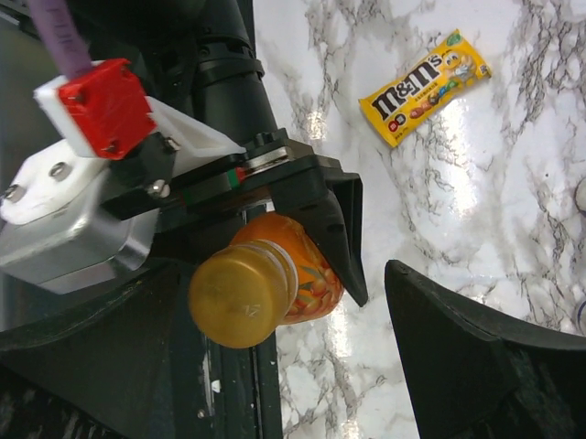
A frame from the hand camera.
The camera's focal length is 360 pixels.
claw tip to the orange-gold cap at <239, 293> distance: 2.0 centimetres
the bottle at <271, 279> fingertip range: 0.9 centimetres
